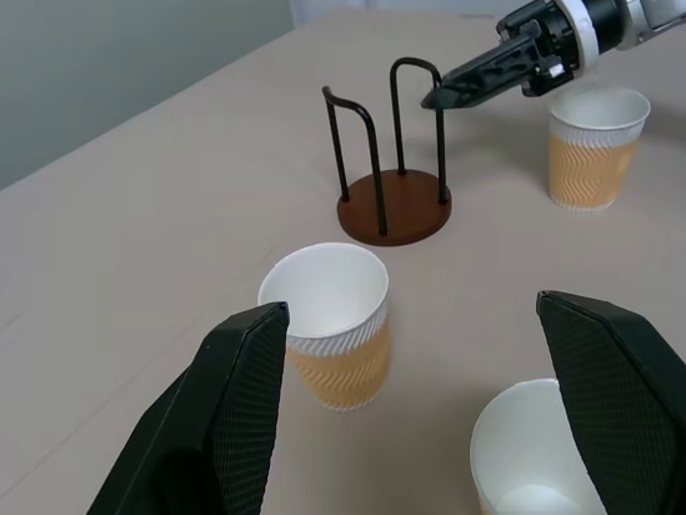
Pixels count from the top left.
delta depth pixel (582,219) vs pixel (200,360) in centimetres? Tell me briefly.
30.6 cm, approximately.
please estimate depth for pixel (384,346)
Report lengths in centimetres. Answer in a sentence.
I'd say 28.5 cm.
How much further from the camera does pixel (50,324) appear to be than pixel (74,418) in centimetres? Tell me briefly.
by 6.8 cm
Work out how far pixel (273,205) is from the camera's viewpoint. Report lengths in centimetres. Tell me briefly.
Estimated at 45.9 cm.
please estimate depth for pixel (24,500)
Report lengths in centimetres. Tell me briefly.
29.3 cm or so.
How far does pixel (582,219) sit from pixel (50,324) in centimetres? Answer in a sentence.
It comes to 43.1 cm.
